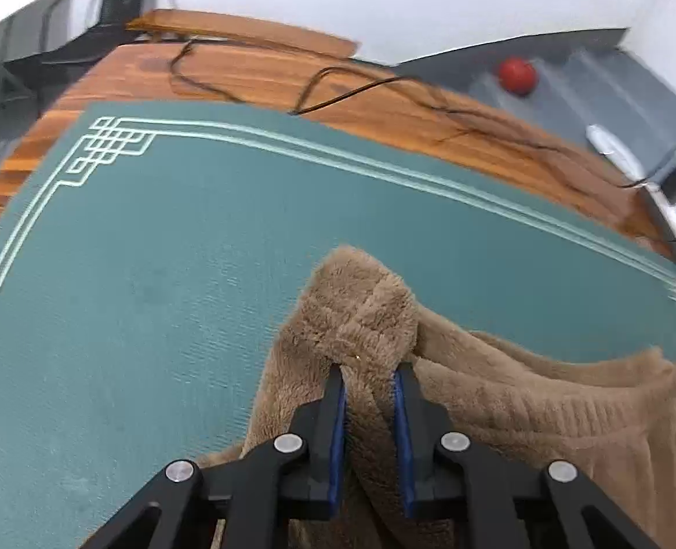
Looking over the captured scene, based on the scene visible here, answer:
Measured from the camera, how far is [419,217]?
0.246 metres

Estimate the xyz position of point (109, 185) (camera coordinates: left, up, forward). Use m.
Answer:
(0.160, 0.061, 0.205)

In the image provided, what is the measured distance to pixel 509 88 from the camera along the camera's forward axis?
1383 mm

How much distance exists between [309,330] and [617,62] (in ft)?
7.021

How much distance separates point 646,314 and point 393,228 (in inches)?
11.21

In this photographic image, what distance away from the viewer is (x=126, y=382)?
5.76 inches

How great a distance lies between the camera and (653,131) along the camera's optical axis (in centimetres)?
89.8

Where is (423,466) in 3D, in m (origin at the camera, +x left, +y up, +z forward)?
(-0.018, -0.043, 0.069)

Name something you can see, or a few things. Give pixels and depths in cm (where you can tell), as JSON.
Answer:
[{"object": "brown fleece garment", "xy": [521, 398]}, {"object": "green mat", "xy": [143, 265], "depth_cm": 18.1}]

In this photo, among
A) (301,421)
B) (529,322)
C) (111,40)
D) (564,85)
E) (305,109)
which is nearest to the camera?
(301,421)

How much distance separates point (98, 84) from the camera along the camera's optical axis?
27.0 centimetres

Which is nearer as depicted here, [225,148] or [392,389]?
[392,389]

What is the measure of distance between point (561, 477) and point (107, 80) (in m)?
0.444

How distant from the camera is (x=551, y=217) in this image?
0.292m

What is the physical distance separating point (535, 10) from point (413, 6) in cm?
60.1

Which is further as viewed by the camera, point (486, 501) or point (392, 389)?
point (392, 389)

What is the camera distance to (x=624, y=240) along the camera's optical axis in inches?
12.54

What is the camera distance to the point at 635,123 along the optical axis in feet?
3.213
